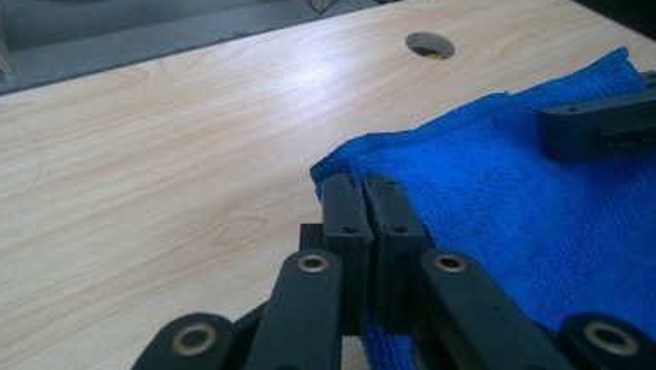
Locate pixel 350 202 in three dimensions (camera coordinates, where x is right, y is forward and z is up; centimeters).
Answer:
(0.5, 9.3, -0.4)

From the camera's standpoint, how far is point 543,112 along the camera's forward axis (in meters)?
0.14

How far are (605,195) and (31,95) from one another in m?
0.35

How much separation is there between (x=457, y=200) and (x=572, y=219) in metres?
0.07

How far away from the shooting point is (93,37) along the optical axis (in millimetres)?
1274

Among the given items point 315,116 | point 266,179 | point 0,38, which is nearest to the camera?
point 266,179

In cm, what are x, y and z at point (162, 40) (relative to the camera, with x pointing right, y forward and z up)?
(-58.7, 130.2, 51.4)

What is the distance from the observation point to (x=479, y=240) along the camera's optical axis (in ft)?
0.41

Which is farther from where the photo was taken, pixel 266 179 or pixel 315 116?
pixel 315 116

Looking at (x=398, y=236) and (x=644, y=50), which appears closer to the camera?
(x=398, y=236)

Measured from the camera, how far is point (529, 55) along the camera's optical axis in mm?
375

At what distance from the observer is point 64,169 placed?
228 mm

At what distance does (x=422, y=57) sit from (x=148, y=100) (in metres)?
0.24

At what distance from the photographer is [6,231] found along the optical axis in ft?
0.65

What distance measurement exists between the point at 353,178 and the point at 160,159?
0.578ft

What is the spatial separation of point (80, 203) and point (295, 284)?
0.20m

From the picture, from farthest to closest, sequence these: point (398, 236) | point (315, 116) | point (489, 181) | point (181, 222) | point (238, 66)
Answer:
point (238, 66)
point (315, 116)
point (181, 222)
point (489, 181)
point (398, 236)

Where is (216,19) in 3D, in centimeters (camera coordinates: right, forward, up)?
(-43.2, 142.1, 63.8)

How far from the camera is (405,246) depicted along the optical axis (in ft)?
0.25

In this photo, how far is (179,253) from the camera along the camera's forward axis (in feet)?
0.66

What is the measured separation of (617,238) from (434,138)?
0.09 metres

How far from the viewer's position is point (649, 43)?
420 mm
